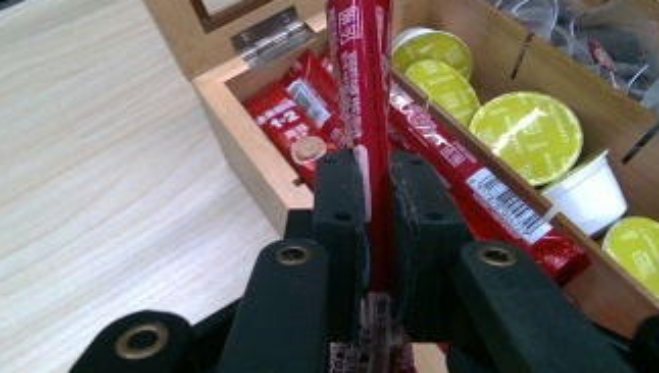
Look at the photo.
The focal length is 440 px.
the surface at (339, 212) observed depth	7.9 centimetres
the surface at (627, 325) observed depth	16.4 centimetres
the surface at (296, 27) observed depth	22.6 centimetres
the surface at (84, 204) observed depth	26.6 centimetres
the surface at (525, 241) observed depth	16.2 centimetres
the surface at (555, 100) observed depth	22.0 centimetres
